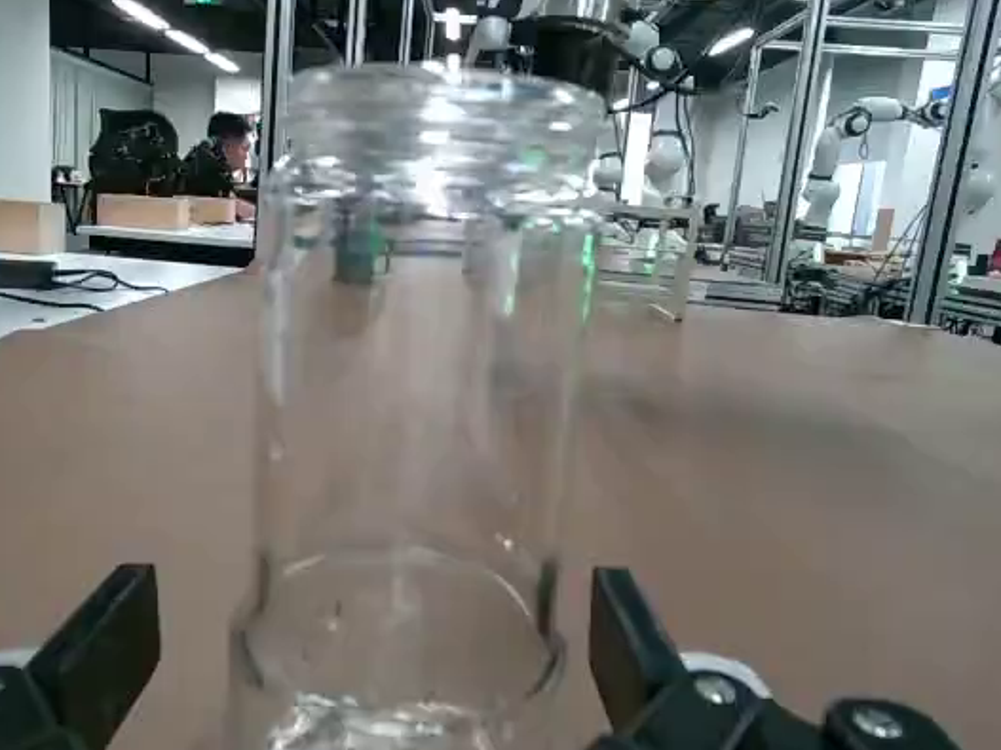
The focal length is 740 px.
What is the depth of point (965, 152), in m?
1.248
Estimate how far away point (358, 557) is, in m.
0.105
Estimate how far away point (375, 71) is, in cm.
9.3
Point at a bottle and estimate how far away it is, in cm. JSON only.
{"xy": [426, 236], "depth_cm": 9.5}
